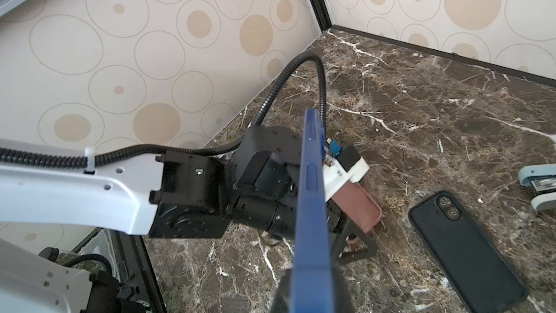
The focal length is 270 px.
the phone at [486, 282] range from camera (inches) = 13.2
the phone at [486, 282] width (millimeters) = 72
